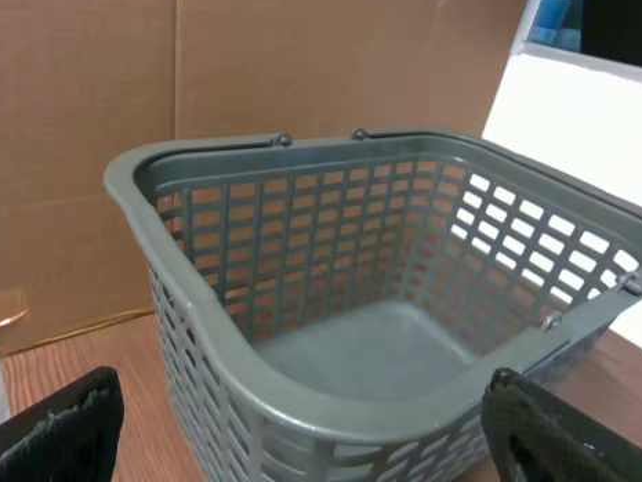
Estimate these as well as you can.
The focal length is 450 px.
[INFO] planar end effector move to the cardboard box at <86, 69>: Left 19 cm, up 3 cm.
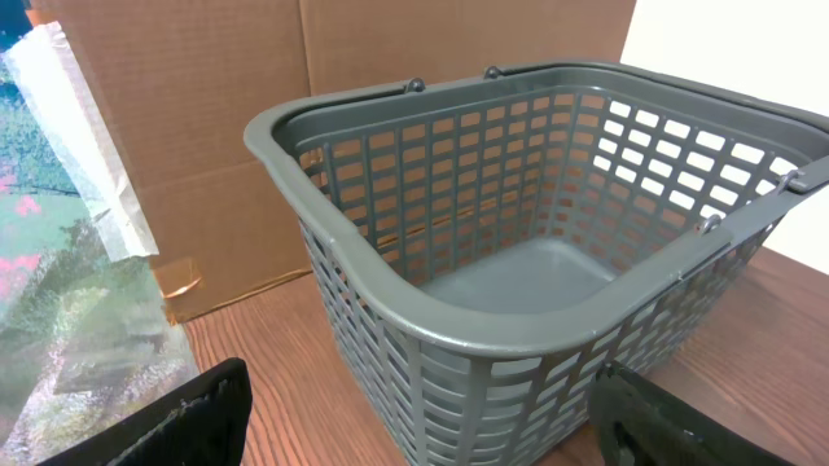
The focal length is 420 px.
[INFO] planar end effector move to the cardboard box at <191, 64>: Left 21 cm, up 4 cm.
